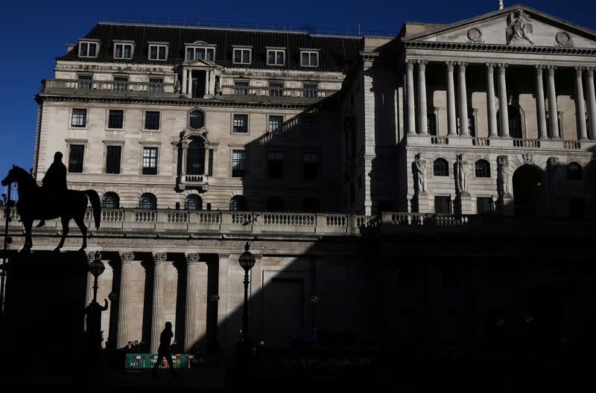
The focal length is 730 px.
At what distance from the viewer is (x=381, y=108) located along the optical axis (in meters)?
60.0

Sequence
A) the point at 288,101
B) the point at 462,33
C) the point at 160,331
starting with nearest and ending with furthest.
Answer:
1. the point at 160,331
2. the point at 462,33
3. the point at 288,101

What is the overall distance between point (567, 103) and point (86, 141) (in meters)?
42.7

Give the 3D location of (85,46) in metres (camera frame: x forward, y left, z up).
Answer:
(76.81, 22.33, 15.76)

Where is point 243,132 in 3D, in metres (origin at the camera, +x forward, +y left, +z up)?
(69.44, 5.13, 6.05)

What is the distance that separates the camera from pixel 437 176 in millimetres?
56594

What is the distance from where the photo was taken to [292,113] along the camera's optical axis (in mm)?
70125

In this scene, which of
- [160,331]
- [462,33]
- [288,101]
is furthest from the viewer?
[288,101]

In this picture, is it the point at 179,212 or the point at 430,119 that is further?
the point at 430,119

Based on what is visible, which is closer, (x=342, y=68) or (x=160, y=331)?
(x=160, y=331)

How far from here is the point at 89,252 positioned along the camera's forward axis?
48.7m

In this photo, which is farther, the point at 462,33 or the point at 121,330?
the point at 462,33

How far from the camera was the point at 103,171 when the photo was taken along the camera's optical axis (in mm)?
66250

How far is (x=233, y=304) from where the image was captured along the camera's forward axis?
48.6m

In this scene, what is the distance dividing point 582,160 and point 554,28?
11.4 m

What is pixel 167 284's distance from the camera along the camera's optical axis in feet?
164

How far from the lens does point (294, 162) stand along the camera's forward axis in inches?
2724

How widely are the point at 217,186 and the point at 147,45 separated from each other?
821 inches

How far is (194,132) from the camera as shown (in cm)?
6756

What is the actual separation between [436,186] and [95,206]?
3399 cm

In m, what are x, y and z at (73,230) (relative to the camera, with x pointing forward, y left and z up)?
(48.47, 14.88, -2.25)

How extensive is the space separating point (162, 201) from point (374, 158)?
2025 centimetres

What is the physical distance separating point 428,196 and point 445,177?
2316 millimetres
